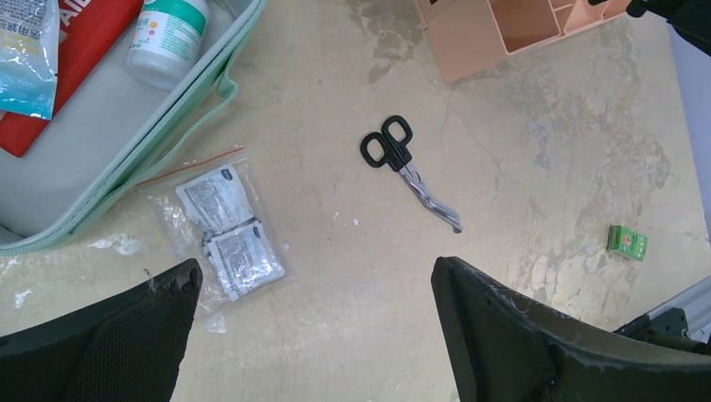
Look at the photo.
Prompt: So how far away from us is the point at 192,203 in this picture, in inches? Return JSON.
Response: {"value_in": 12.6}

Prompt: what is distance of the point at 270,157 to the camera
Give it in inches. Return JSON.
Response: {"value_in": 14.0}

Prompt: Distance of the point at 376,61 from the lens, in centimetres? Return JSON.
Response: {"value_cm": 41.1}

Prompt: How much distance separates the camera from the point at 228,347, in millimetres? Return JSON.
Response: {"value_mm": 331}

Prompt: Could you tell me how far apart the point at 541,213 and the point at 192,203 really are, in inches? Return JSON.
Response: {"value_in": 15.8}

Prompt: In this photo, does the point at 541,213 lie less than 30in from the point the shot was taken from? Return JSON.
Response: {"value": true}

